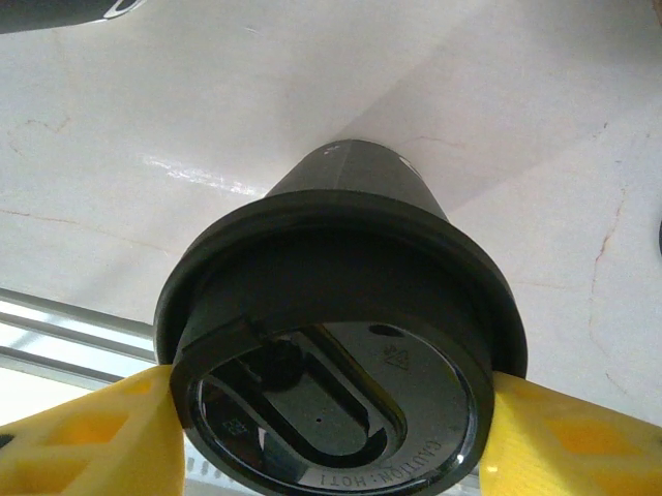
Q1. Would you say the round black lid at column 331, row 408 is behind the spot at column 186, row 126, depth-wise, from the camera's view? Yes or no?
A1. No

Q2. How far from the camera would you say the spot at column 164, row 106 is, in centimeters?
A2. 17.8

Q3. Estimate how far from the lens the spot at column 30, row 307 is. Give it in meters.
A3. 0.239

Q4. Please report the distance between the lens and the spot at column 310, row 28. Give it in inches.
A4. 6.3

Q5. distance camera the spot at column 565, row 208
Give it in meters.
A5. 0.187

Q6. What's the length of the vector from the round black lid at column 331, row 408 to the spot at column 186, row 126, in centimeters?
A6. 14.6

